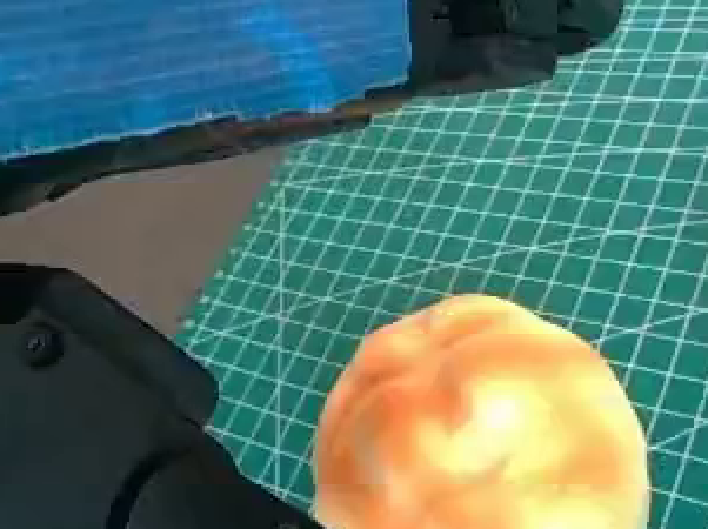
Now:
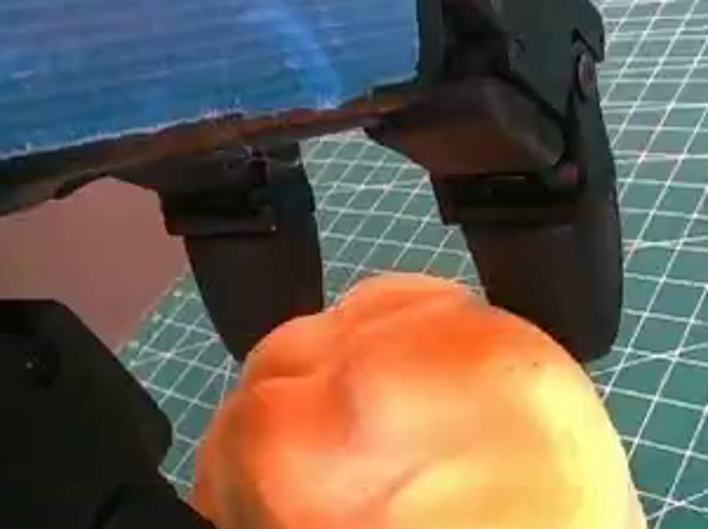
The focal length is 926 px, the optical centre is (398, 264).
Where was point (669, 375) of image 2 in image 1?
[639, 346]
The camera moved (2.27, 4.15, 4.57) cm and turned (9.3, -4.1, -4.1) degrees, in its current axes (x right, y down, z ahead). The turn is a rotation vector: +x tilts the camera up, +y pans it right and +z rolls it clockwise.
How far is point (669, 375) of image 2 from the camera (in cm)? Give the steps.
Same point in image 1: (639, 346)
Lens distortion: small
Corrected for the turn = (639, 346) rotated by (-9.3, 4.1, 4.1) degrees = (707, 525)
Disparity in y = 525 - 375 = 150 px
Pixels from centre = 525 - 264 = 261 px
Depth = (focal length * move down - pixels from centre * move ahead) / disparity = (926 * 4.15 - 261 * 4.57) / 150 = (3842.9 - 1192.77) / 150 = 2650.13 / 150 = 17.7 cm
